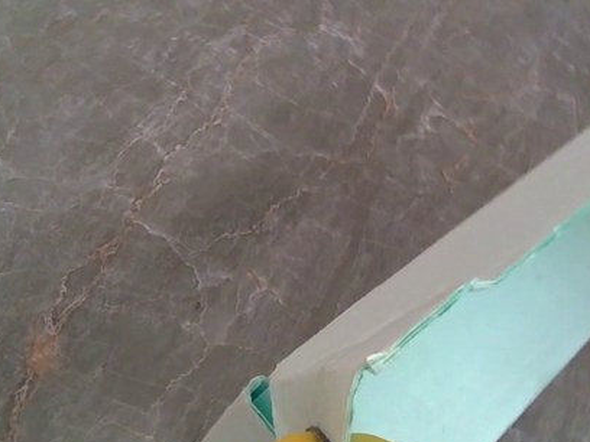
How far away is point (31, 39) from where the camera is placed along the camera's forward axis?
0.27 meters

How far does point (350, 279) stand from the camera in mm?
244

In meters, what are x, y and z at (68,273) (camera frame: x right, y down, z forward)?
(-0.087, 0.021, 0.223)

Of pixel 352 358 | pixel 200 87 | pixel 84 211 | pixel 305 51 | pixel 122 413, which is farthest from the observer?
pixel 305 51

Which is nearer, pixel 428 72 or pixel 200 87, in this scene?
pixel 200 87

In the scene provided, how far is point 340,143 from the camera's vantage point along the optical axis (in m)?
0.28

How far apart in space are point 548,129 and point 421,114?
0.07 m

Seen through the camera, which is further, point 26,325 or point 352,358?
point 26,325

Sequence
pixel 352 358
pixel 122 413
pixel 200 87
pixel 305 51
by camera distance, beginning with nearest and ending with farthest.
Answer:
pixel 352 358, pixel 122 413, pixel 200 87, pixel 305 51

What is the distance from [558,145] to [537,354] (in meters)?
0.21

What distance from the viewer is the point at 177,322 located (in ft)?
0.73

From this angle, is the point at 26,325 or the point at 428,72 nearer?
the point at 26,325

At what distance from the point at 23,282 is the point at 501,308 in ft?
0.58

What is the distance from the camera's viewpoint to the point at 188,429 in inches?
8.08

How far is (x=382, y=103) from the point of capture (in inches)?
11.47

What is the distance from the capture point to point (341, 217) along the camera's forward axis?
25.7 cm

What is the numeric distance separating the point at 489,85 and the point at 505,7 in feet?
0.22

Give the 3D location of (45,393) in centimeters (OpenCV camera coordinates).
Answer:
(-8.8, 6.1, 20.2)

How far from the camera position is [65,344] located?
0.21 metres

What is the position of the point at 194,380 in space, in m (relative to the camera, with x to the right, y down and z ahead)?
(-0.038, 0.060, 0.213)

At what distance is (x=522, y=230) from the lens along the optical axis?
0.10 metres

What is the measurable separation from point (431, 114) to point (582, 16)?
147 millimetres

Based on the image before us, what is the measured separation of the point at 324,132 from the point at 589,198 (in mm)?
179
